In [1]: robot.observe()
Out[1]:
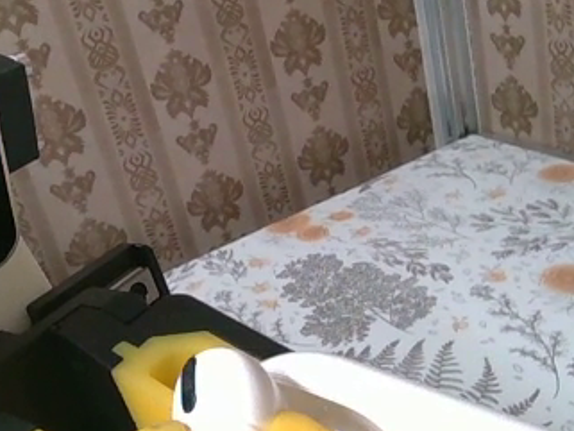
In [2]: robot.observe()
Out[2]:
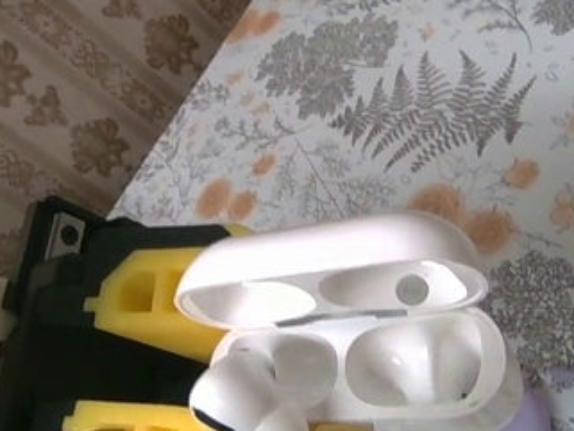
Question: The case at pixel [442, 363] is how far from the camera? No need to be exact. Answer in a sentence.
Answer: The camera is 5 inches from the case at pixel [442, 363].

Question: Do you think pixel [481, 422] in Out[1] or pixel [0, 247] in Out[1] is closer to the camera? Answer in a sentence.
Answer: Pixel [481, 422] in Out[1] is in front.

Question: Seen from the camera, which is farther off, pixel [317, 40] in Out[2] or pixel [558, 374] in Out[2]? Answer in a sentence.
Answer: Pixel [317, 40] in Out[2] is farther.

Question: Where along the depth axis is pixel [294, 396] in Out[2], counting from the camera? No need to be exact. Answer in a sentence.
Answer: It's about 5 inches away.

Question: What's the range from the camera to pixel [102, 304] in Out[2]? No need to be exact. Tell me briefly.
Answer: 6 inches from the camera.

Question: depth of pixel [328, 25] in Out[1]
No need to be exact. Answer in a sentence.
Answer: I'd estimate 31 inches.

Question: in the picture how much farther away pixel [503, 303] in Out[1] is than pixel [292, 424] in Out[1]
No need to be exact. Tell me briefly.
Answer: Around 18 inches, I think.

